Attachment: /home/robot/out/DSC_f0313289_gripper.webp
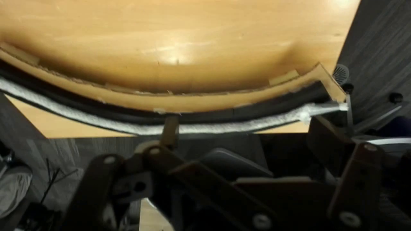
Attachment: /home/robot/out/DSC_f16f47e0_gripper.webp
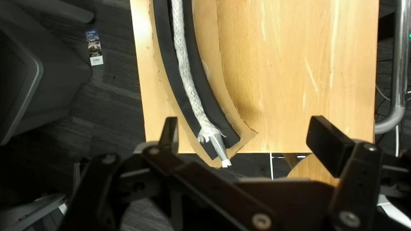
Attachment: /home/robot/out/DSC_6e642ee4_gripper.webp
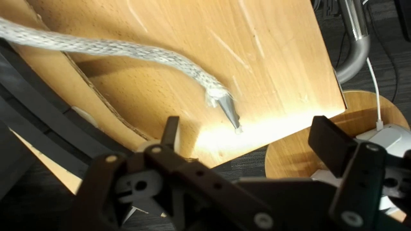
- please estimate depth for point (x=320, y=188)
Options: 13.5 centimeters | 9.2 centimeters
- 9.2 centimeters
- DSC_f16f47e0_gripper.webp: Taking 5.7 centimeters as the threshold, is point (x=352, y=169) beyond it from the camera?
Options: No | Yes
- Yes
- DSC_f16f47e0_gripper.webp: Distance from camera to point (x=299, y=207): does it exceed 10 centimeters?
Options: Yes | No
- No
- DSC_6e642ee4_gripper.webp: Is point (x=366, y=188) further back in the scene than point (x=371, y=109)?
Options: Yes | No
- No
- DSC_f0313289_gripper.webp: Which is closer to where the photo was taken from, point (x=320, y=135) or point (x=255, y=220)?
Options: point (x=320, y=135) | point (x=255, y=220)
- point (x=255, y=220)
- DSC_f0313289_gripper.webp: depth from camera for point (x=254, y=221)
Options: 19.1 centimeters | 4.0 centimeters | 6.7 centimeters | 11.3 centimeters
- 6.7 centimeters
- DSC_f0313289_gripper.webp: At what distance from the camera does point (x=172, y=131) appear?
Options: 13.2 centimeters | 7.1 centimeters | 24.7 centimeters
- 13.2 centimeters
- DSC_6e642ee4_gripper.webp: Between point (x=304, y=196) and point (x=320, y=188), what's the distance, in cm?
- 1.0 centimeters
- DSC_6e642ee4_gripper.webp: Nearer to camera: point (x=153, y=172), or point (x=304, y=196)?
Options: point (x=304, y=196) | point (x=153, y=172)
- point (x=304, y=196)
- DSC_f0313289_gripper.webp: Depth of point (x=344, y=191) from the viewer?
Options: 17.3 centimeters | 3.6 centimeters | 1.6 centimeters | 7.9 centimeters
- 7.9 centimeters
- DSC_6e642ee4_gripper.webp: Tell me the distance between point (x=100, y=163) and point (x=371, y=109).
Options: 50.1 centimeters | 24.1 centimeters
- 50.1 centimeters
